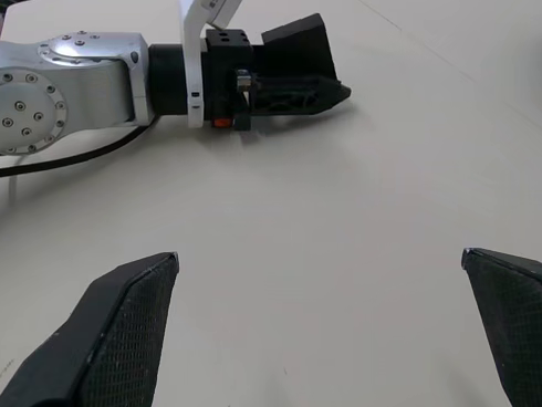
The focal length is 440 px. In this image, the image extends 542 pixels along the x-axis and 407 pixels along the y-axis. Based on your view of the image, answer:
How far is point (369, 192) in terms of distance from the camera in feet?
0.856

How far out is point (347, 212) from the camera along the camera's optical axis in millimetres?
251

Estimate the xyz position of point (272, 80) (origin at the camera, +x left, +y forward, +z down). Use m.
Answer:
(-0.001, 0.301, -0.084)

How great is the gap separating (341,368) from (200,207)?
0.129 m

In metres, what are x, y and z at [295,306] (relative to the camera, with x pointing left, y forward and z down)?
(-0.012, 0.209, 0.050)

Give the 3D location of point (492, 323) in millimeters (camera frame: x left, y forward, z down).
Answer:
(-46, 88, 25)

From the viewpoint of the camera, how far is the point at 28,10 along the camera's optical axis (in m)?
0.538

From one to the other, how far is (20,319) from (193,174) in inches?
5.07

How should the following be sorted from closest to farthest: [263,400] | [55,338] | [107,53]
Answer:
1. [55,338]
2. [263,400]
3. [107,53]

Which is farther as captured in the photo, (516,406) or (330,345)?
(330,345)

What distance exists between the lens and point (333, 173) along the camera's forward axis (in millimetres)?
277

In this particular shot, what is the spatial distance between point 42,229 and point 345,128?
20.7 centimetres

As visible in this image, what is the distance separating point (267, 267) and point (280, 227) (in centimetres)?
2.9

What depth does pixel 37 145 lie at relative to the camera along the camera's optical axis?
0.907 ft

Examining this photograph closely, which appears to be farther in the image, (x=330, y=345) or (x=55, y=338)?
(x=330, y=345)

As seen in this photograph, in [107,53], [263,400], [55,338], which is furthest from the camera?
[107,53]

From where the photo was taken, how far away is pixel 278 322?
8.03 inches

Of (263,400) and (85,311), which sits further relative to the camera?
(263,400)

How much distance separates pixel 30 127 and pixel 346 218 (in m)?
0.196

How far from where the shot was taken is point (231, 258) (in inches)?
9.27

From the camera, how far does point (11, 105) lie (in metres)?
0.255

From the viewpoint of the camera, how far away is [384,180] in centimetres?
26.8

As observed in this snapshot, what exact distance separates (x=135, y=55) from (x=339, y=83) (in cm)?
13.9
